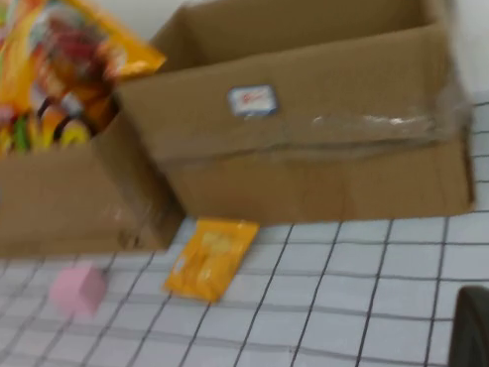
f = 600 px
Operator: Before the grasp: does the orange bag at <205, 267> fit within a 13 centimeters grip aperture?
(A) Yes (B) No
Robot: (A) Yes
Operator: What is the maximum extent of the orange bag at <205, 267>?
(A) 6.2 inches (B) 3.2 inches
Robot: (B) 3.2 inches
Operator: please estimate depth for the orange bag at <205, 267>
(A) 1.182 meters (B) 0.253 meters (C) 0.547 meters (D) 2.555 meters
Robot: (C) 0.547 meters
